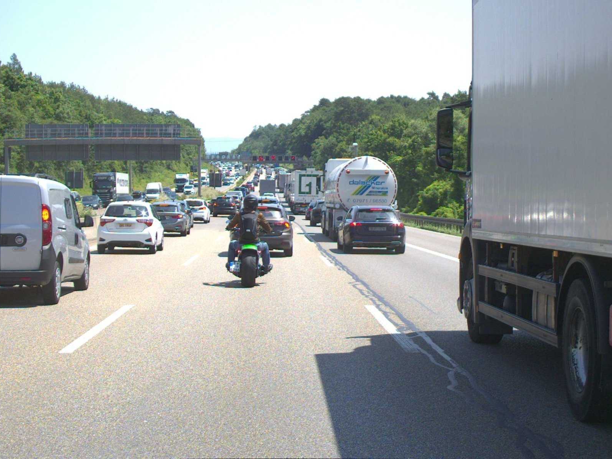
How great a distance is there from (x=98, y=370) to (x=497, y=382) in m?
3.53

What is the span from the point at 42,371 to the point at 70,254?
7489 mm

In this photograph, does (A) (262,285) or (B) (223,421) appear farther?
(A) (262,285)

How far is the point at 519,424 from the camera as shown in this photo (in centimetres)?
916

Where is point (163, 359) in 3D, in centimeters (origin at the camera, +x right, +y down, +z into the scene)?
(-137, 124, 1253)

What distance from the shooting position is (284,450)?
8.06 meters

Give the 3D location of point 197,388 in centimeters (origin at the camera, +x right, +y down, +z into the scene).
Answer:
(-89, 129, 1069)

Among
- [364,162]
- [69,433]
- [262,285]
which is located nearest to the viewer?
[69,433]

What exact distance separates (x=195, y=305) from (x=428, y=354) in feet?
20.8

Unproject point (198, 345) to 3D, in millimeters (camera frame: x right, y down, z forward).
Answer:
(-1124, 1211, 13733)

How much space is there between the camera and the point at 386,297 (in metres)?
20.8

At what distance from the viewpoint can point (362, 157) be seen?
167 ft

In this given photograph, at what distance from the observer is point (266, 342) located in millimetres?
14130

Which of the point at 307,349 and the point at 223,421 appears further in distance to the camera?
the point at 307,349

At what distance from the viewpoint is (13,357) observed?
1266cm

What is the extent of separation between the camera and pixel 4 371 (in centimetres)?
1157

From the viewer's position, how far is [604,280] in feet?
29.9

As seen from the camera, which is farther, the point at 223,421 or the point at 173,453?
the point at 223,421

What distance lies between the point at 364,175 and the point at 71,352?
38.3 metres

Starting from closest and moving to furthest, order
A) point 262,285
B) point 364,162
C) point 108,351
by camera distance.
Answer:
point 108,351 → point 262,285 → point 364,162

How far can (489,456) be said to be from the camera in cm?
791

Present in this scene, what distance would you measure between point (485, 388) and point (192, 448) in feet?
11.2

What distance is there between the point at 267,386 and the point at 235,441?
2425 mm
